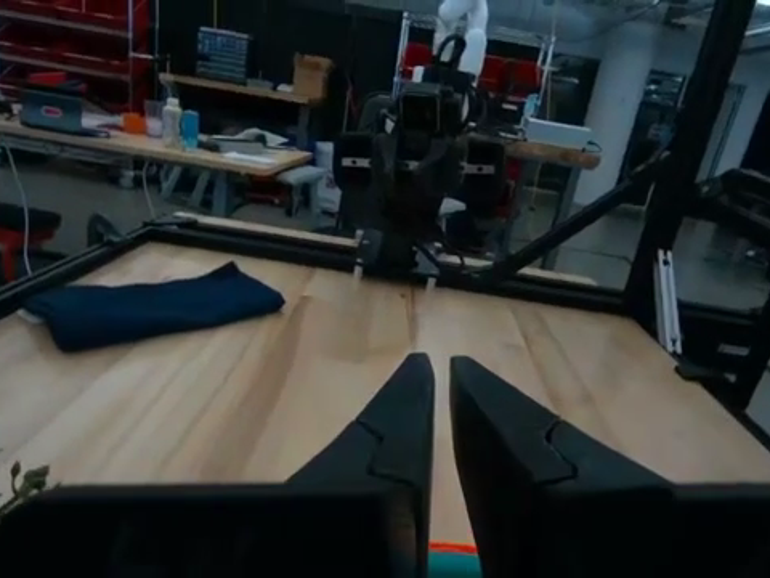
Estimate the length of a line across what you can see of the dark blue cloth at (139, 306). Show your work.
True size ≈ 22.8 cm
Opposite edges: (45, 323), (264, 284)
Apparent size = √((264 - 45)² + (323 - 284)²) = 222 px
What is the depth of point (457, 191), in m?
0.580
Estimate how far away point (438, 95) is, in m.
0.567
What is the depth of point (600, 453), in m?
0.066
